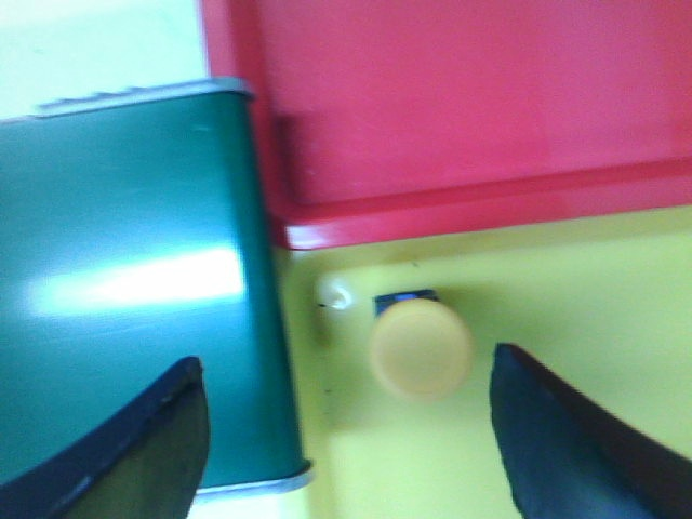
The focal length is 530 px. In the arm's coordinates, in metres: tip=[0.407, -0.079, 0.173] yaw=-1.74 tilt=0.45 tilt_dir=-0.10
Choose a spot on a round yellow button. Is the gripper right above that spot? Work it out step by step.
Round yellow button: at (421, 348)
Going straight down, the gripper lands at: (362, 354)
Error right in the picture ~ 0.021 m
Error up in the picture ~ 0.002 m
Picture right, in the arm's axes = (cos(yaw), sin(yaw)) = (cos(-1.74), sin(-1.74)) = (-0.168, -0.986)
Picture up, in the arm's axes = (-sin(yaw), cos(yaw)) = (0.986, -0.168)
Move = error right * picture right + error up * picture up = 0.021 * (-0.168, -0.986) + 0.002 * (0.986, -0.168) = (-0.002, -0.021) m
Goal = tip + move = (0.407, -0.079) + (-0.002, -0.021) = (0.405, -0.100) m
Distance to move = sqrt((-0.002)**2 + (-0.021)**2) = 0.021 m
Lined up (within 0.02 m)? 0.021 >= 0.02, so no
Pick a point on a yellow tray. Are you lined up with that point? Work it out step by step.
Yellow tray: at (584, 293)
Going straight down, the gripper lands at: (362, 354)
Error right in the picture ~ 0.108 m
Error up in the picture ~ 0.020 m
Picture right, in the arm's axes = (cos(yaw), sin(yaw)) = (cos(-1.74), sin(-1.74)) = (-0.168, -0.986)
Picture up, in the arm's axes = (-sin(yaw), cos(yaw)) = (0.986, -0.168)
Move = error right * picture right + error up * picture up = 0.108 * (-0.168, -0.986) + 0.020 * (0.986, -0.168) = (0.002, -0.110) m
Goal = tip + move = (0.407, -0.079) + (0.002, -0.110) = (0.409, -0.189) m
Distance to move = sqrt(0.002**2 + (-0.110)**2) = 0.110 m
Lined up (within 0.02 m)? 0.110 >= 0.02, so no
